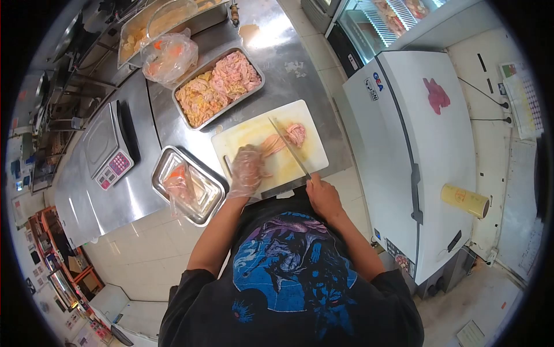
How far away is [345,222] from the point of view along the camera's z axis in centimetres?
45.5

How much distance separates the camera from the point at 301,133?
1.861ft

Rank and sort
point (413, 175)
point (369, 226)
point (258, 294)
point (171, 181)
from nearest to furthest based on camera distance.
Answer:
point (258, 294) → point (171, 181) → point (413, 175) → point (369, 226)

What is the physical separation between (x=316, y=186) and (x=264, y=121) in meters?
0.268

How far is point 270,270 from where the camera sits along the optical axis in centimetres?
26.1

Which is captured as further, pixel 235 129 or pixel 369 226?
pixel 369 226

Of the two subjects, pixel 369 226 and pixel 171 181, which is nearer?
pixel 171 181

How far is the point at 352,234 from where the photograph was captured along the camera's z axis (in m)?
0.436

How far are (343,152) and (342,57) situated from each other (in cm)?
114.7

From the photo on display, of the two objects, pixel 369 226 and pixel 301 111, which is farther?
pixel 369 226

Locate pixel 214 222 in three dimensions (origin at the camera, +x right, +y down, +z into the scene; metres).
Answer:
(-0.156, 0.110, 0.417)

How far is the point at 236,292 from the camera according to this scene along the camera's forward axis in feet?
0.720

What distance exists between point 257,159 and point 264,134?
118mm

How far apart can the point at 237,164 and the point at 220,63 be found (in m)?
0.370

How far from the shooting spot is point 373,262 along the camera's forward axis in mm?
381

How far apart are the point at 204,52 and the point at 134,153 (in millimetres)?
622

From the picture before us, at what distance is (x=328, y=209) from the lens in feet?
1.573

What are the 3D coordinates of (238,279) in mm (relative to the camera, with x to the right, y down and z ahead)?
(-61, 162, 246)

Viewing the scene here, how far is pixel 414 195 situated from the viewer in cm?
69.7

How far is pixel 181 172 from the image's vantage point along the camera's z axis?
0.556m

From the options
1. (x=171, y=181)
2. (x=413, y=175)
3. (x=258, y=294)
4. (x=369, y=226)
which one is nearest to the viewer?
(x=258, y=294)

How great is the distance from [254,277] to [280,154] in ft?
1.368

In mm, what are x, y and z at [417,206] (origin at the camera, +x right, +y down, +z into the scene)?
(727, 148, 697)
